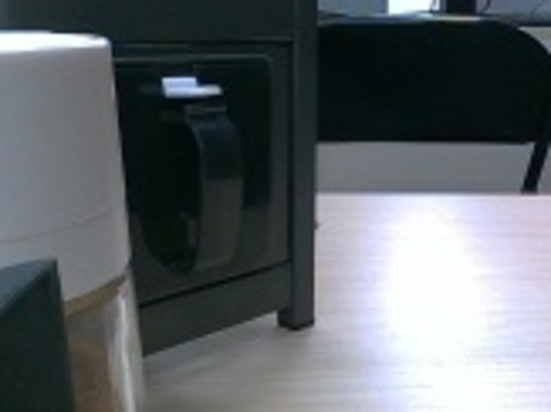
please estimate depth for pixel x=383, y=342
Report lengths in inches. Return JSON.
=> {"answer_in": 10.0}
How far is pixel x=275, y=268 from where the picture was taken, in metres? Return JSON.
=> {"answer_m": 0.252}
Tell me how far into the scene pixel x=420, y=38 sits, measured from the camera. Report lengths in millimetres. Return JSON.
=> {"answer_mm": 950}
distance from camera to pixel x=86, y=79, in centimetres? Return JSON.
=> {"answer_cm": 13.0}
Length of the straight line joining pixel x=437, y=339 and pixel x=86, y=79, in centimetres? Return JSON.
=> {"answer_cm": 17.0}
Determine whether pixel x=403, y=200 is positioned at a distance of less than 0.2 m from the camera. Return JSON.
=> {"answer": false}
